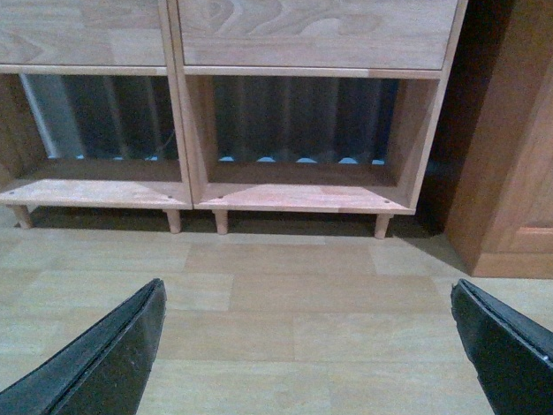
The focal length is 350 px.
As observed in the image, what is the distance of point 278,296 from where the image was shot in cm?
81.8

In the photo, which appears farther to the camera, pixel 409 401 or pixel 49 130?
pixel 49 130

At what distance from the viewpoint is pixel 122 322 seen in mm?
79

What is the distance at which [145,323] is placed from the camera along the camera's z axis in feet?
0.28

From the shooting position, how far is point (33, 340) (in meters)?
0.71

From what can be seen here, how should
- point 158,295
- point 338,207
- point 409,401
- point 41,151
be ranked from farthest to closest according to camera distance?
point 41,151, point 338,207, point 409,401, point 158,295

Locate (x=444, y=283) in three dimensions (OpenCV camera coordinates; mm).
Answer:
(414, 188, 857)

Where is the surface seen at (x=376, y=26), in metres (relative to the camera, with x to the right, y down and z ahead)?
(0.203, -0.368, 0.713)

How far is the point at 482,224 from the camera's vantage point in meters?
0.86

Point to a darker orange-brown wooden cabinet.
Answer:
(515, 148)

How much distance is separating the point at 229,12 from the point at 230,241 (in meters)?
0.56

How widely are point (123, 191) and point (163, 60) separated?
1.455 ft

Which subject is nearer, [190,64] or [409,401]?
[409,401]

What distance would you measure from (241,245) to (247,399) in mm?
431

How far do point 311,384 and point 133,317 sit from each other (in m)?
0.64

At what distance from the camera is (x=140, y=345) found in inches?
3.34

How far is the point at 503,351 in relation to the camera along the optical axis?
3.14 inches

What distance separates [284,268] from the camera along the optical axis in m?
0.90
